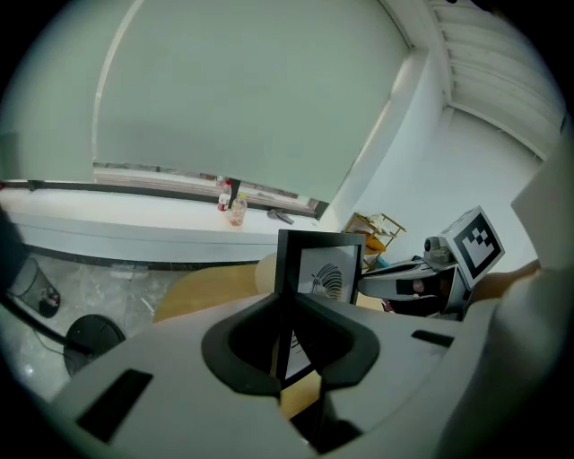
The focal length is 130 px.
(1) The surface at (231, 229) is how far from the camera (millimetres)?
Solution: Around 828 mm.
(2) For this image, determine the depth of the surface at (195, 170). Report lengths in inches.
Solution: 27.5 in from the camera.
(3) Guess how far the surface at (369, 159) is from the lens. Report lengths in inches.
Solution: It's 44.2 in away.
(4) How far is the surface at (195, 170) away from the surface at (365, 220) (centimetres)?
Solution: Around 147.9 cm.
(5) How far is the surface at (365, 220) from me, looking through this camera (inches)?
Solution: 49.5 in from the camera.
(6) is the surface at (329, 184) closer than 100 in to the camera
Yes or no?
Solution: Yes.
